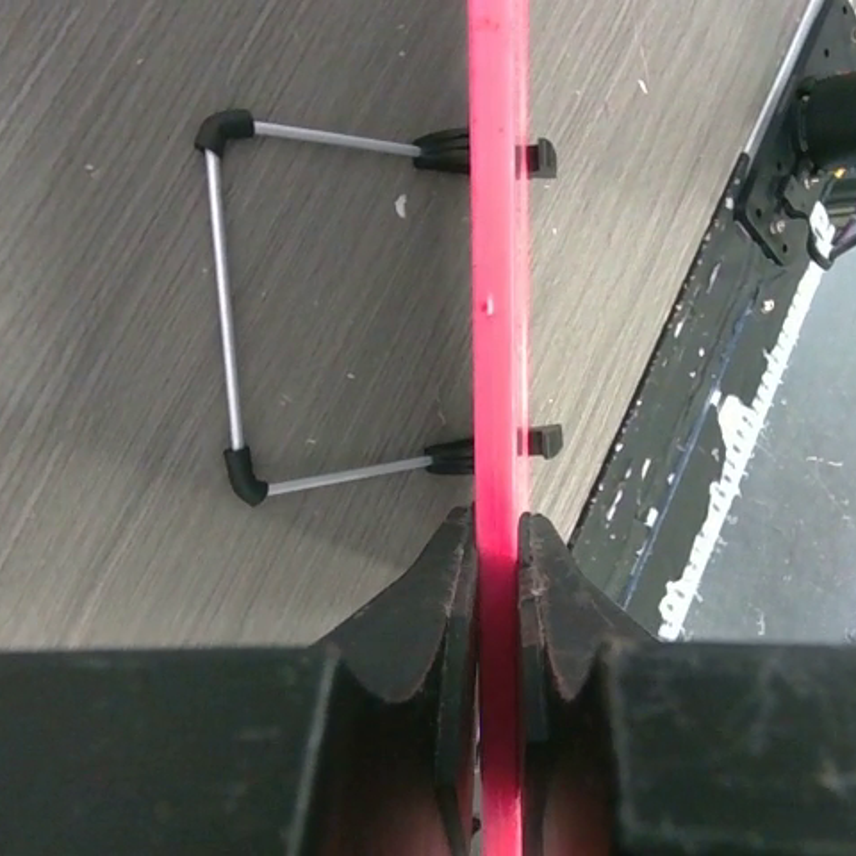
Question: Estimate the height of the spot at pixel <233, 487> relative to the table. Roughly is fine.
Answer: It's 0.00m up.

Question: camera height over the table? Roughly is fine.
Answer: It's 0.32m up.

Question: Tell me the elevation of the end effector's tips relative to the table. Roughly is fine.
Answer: I'd estimate 0.21m.

